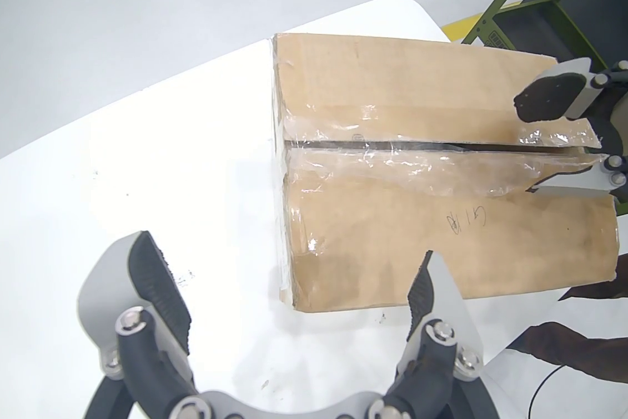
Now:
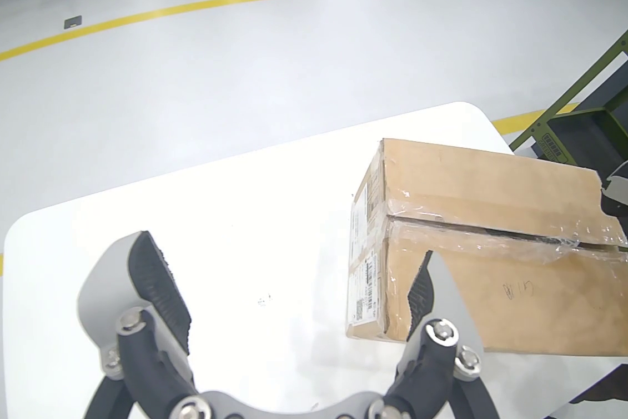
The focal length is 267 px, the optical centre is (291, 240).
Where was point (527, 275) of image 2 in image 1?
[477, 200]
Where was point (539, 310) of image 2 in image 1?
[493, 243]
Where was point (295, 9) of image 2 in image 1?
out of view
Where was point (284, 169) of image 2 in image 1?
[176, 105]
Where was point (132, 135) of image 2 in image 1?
[22, 98]
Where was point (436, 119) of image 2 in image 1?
[365, 17]
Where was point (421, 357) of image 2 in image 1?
on the gripper
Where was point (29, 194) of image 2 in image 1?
out of view
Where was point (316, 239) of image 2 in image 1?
[230, 190]
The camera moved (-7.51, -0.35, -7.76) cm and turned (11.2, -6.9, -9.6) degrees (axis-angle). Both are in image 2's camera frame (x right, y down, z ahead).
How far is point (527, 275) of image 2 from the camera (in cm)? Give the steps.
Same point in image 1: (477, 200)
Lens distortion: too large to triangulate
Estimated depth ≈ 26.8 cm
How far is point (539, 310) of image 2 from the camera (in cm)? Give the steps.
Same point in image 1: (493, 243)
Lens distortion: too large to triangulate
Estimated depth ≈ 25.7 cm
